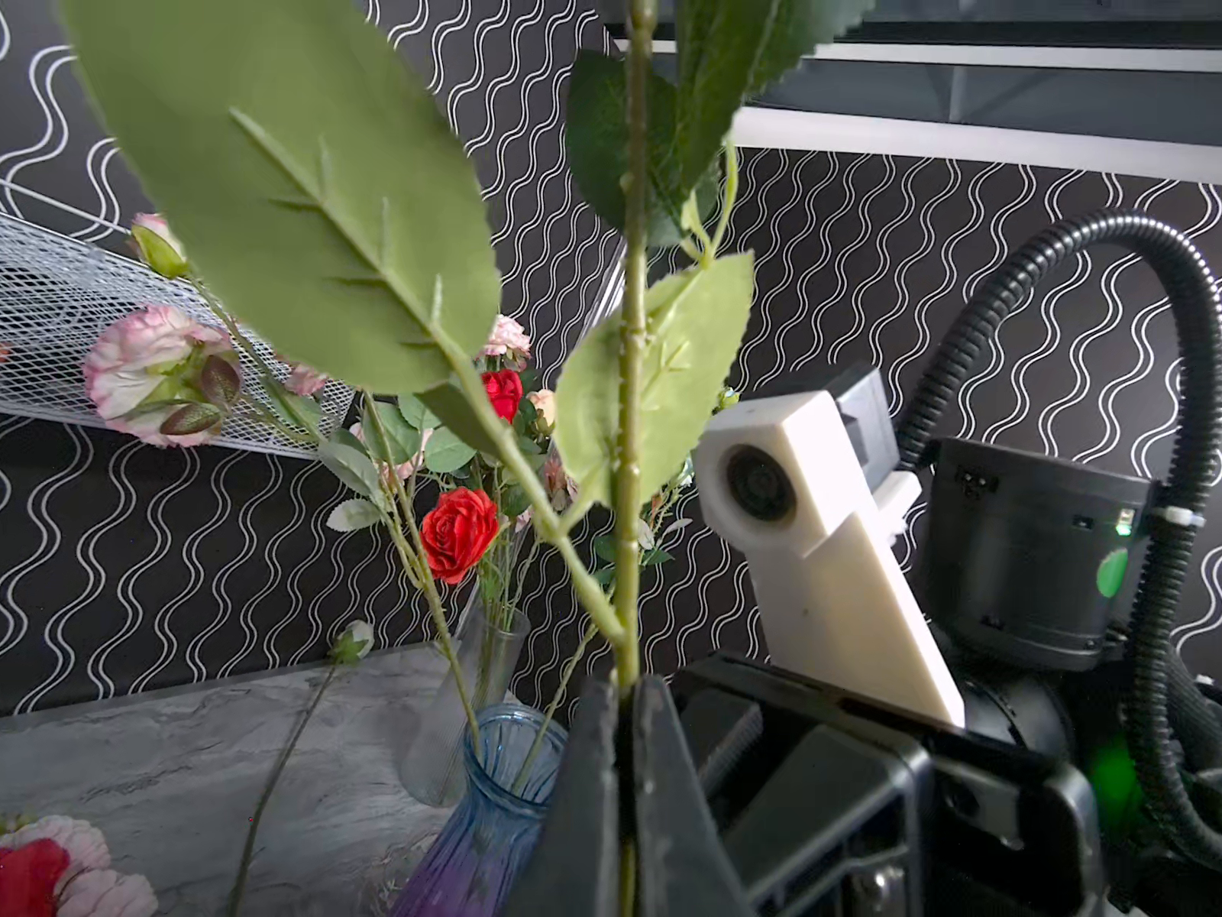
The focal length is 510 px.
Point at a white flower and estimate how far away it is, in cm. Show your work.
Position in the image: (147, 354)
Endpoints: (143, 439), (168, 306)
Size in pixels = sqrt((168 - 143)^2 + (439 - 306)^2) = 135 px
Real size ≈ 7.1 cm
Depth = focal length * real size / size in pixels = 510 * 7.1 / 135 = 26.8 cm
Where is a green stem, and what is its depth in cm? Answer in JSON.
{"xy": [239, 889], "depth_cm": 42.0}
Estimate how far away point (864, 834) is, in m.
0.100
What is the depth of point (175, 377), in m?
0.281
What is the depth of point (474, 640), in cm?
58.6
